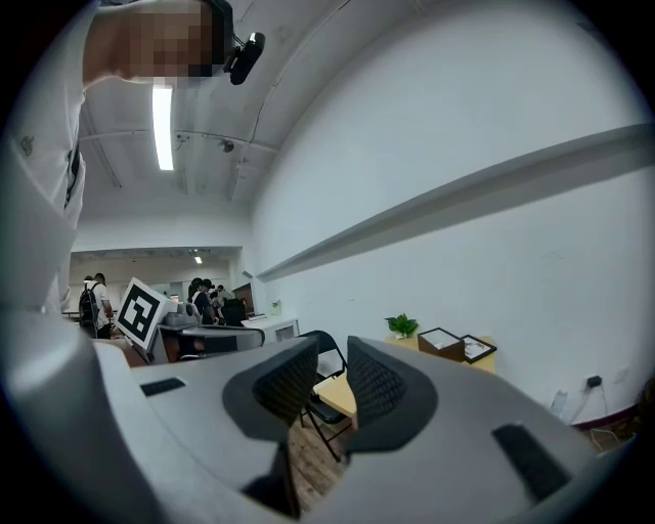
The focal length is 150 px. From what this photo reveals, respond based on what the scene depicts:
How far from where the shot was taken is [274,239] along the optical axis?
6.710ft

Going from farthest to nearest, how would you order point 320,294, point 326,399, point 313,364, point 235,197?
point 235,197
point 320,294
point 326,399
point 313,364

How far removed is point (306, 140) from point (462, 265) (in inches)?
70.17

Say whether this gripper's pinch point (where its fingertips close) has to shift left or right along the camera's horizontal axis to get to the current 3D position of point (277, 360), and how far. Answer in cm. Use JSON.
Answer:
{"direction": "left", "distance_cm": 1.9}

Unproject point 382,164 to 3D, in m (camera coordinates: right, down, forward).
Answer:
(0.304, -0.570, 0.788)

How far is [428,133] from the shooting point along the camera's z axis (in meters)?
0.56

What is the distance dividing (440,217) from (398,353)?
2.909 ft

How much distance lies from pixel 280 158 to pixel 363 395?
2.52m

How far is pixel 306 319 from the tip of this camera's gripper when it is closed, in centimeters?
184.8

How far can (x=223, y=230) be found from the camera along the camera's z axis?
2847mm

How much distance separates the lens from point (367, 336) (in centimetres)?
111.5

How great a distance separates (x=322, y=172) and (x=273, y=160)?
5.020 feet

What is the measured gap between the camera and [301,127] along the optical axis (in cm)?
148.9

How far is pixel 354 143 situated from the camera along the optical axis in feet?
3.05

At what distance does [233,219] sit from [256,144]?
6.055ft

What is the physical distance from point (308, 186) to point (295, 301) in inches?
55.90

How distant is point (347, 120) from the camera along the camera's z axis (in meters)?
0.96

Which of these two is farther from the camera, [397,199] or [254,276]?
[254,276]

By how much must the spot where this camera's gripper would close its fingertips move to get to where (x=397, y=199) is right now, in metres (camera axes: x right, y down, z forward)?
(0.360, -0.382, 0.631)

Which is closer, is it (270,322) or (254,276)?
(270,322)

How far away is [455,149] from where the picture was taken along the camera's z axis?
1.595ft

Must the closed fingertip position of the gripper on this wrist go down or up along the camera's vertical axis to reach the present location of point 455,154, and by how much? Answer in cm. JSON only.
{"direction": "up", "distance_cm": 53.7}

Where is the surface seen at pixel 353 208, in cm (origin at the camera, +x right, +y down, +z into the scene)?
(15.4, -35.0, 97.0)

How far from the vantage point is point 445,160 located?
1.745ft

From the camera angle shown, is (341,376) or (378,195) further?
(378,195)

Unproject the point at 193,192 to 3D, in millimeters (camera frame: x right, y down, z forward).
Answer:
(-2955, -1499, 2540)

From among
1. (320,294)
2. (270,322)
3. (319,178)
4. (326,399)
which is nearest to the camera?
(326,399)
